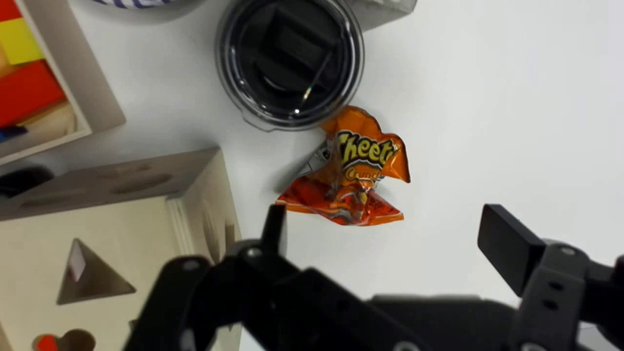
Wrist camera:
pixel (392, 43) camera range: 0.324 metres
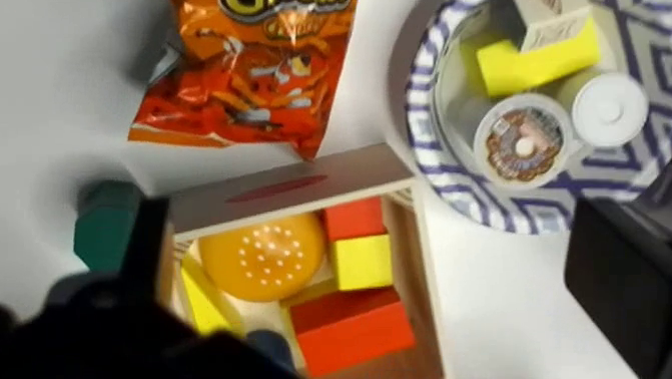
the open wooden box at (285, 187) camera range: 0.388 metres
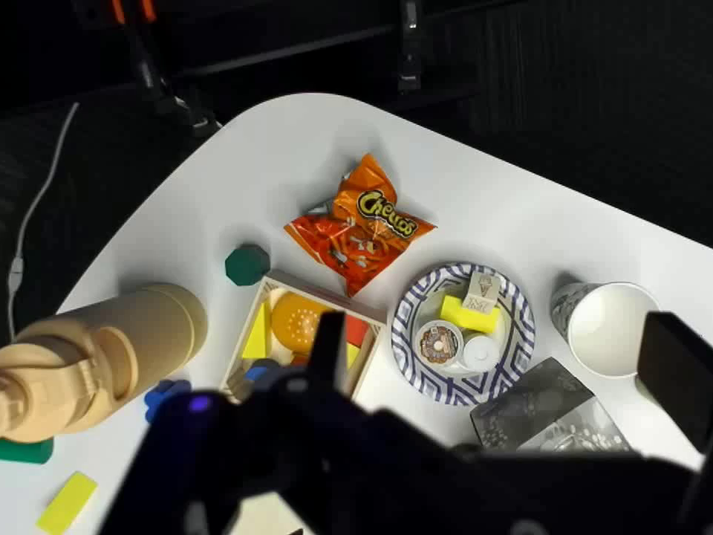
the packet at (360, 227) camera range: 0.566 metres
